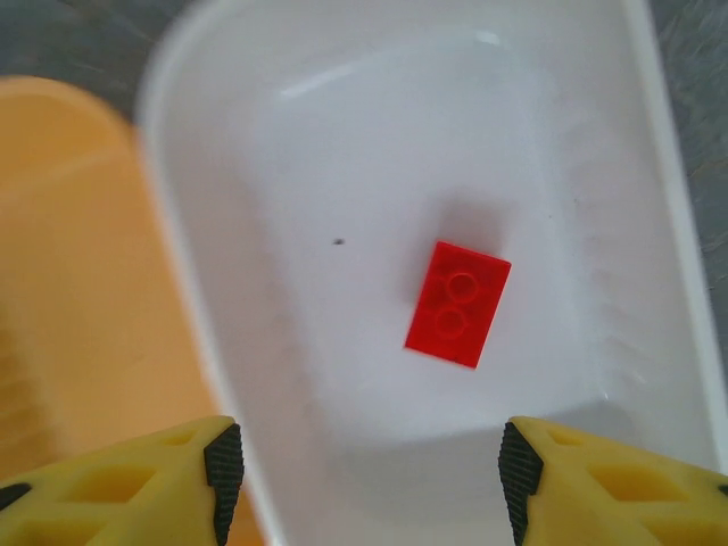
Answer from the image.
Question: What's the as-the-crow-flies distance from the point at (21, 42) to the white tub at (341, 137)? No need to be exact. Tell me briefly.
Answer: roughly 176 mm

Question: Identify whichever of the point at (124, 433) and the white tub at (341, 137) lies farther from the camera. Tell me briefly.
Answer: That's the point at (124, 433).

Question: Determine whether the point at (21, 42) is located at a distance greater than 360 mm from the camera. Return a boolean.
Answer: false

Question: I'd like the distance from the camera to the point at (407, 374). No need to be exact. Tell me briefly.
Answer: 215 mm or so.

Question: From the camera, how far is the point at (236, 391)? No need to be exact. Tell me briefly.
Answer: Depth: 160 mm.

